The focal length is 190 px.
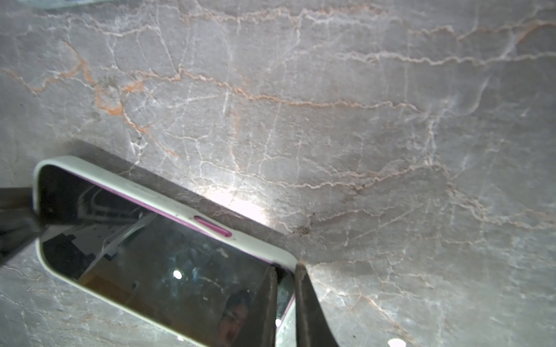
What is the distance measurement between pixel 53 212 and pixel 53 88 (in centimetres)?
6.2

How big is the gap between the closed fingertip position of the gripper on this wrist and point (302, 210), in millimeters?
31

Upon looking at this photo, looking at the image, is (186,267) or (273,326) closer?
(273,326)

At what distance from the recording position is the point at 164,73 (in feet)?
0.308

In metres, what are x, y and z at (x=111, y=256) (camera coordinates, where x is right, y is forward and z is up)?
(-0.098, 0.111, -0.048)

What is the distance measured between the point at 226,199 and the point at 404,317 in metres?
0.111

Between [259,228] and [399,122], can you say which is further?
[259,228]

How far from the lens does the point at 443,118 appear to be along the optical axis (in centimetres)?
8.1

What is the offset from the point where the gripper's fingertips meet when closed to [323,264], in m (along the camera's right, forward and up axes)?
(0.021, 0.010, 0.002)

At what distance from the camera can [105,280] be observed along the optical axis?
0.114m

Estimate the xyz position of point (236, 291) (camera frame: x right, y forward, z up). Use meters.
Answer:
(-0.027, 0.107, -0.064)

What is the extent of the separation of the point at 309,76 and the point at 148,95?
3.12 inches

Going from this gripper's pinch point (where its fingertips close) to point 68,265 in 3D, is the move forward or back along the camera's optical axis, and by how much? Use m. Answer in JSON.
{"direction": "forward", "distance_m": 0.019}

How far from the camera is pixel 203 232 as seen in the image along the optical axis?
0.098 meters

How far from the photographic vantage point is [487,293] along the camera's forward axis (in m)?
0.095

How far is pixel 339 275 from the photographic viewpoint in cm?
10.4

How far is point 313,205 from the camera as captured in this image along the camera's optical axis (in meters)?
0.098

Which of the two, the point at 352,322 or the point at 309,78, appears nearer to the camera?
the point at 309,78

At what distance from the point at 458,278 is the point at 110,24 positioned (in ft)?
0.660

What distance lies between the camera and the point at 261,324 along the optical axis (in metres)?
0.063

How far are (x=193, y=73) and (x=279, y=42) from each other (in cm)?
4.2

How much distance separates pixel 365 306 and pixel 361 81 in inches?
4.23

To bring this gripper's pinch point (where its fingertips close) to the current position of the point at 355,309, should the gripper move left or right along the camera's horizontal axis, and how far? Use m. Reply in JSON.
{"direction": "right", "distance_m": 0.039}

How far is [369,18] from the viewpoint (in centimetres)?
7.7

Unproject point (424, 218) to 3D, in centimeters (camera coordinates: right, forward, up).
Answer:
(6.4, 9.1, -2.3)
